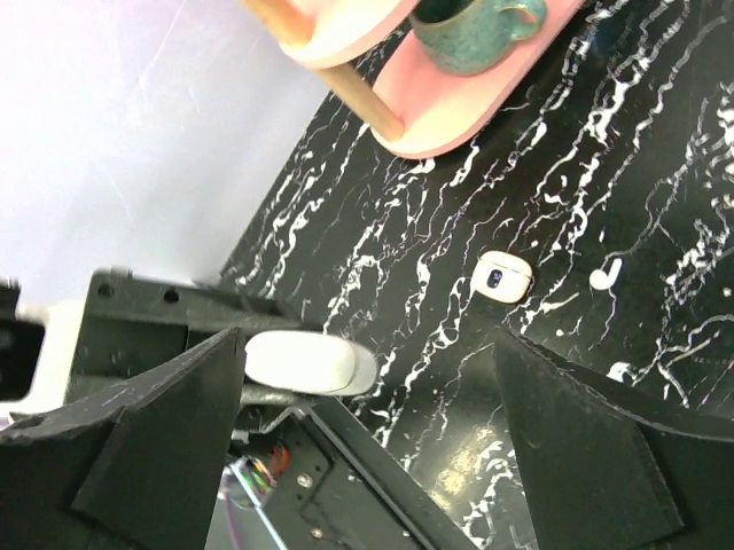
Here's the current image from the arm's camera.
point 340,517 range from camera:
18.4 inches
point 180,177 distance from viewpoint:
25.3 inches
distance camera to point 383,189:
22.2 inches
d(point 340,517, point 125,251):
18.5 inches
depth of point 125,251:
25.4 inches
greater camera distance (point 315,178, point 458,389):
point 315,178
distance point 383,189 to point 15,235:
18.1 inches
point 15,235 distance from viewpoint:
21.7 inches
